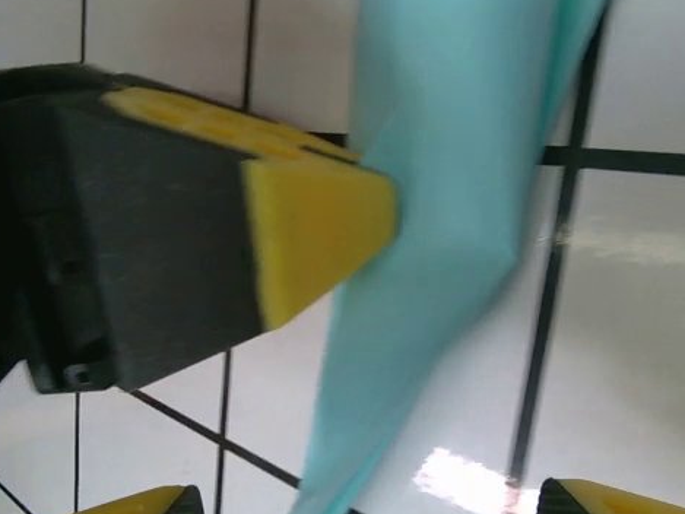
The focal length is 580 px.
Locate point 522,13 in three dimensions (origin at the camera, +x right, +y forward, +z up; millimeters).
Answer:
(35, 114, 47)

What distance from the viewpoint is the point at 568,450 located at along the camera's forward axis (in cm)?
11.7

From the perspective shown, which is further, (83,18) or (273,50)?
(83,18)

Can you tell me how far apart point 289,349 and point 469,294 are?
64mm

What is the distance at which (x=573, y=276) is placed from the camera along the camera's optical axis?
116 millimetres

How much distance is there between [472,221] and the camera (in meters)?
0.124

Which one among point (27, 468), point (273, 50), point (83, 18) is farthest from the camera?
point (27, 468)

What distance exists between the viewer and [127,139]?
10.1 centimetres

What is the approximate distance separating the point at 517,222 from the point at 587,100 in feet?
0.089

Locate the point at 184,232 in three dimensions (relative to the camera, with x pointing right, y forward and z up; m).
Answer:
(-0.029, 0.108, 0.004)

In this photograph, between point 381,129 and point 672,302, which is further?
point 381,129

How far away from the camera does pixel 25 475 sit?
11.72 inches

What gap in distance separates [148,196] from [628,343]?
0.095 metres

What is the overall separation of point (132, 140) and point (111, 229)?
0.67 inches

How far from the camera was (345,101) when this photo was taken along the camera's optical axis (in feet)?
0.501

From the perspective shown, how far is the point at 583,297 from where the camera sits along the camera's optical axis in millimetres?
115

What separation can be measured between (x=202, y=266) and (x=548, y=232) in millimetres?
70

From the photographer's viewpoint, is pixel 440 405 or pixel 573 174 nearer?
pixel 573 174

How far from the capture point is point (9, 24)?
278 mm

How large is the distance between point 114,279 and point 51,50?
18.7 cm

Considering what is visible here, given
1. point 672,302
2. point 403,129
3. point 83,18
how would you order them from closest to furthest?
point 672,302, point 403,129, point 83,18

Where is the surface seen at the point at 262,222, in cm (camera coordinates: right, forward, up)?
(-1.5, 10.9, 0.6)

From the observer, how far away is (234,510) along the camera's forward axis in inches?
7.43
